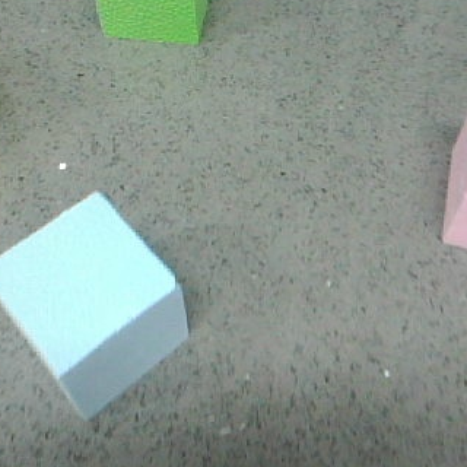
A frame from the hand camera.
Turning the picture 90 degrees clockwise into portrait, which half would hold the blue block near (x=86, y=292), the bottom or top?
Top.

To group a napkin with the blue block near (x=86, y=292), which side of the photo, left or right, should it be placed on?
Left.

